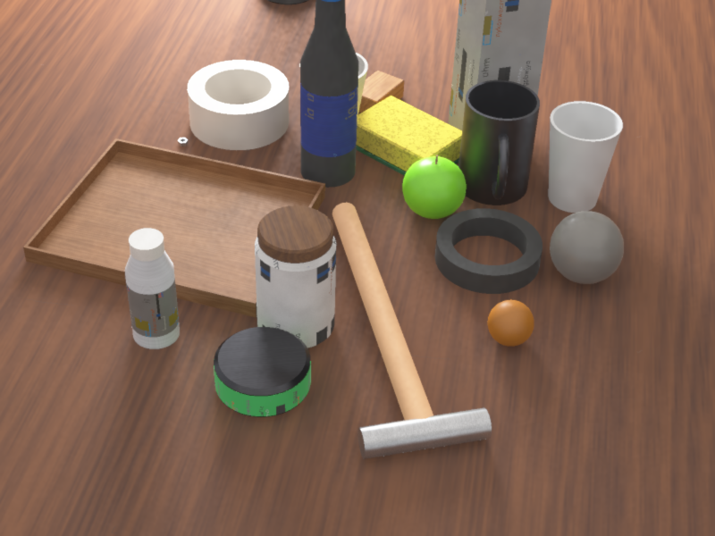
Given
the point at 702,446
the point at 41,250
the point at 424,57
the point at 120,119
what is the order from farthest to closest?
the point at 424,57
the point at 120,119
the point at 41,250
the point at 702,446

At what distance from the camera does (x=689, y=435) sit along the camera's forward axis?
1045 mm

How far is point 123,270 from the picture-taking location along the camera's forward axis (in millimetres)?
1162

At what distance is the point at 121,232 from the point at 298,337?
0.827ft

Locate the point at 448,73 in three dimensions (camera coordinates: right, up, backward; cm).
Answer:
(11.2, 24.0, -148.9)

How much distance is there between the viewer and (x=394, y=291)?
1177 millimetres

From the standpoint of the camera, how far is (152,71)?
1473 mm

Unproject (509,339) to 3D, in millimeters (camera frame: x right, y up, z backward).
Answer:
(139, -66, -1101)

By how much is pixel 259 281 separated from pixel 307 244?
2.55 inches

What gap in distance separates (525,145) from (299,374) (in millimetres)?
375

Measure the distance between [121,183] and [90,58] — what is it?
0.893 feet

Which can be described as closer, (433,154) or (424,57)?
(433,154)

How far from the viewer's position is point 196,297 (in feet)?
3.78

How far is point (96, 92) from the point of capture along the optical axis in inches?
56.46

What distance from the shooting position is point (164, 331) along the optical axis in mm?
1097

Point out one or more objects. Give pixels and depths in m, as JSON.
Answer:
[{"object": "cup", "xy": [580, 156], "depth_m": 1.225}, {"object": "mug", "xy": [498, 141], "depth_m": 1.234}]

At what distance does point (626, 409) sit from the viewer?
1066mm

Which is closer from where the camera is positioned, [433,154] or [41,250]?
[41,250]
